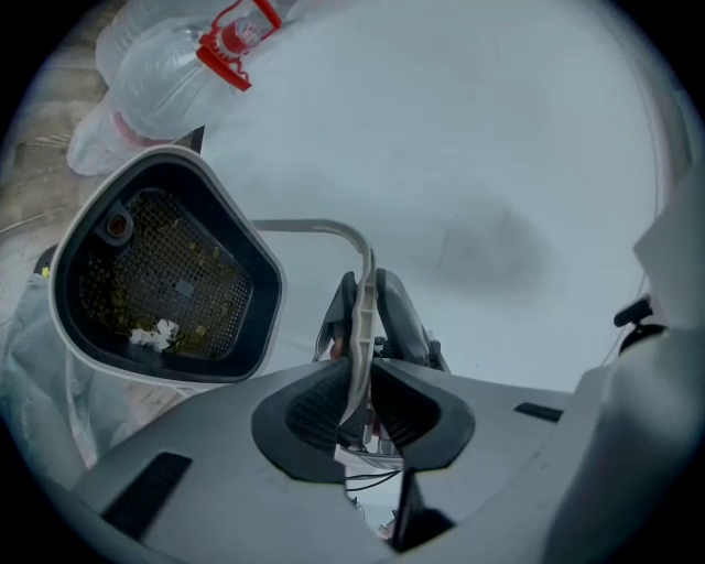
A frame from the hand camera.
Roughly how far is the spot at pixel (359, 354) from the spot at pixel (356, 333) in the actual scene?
1.4 cm
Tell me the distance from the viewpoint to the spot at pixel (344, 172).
33.3 cm
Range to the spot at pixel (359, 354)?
10.7 cm
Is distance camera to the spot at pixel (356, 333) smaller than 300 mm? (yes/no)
Yes
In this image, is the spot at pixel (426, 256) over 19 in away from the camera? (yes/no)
No
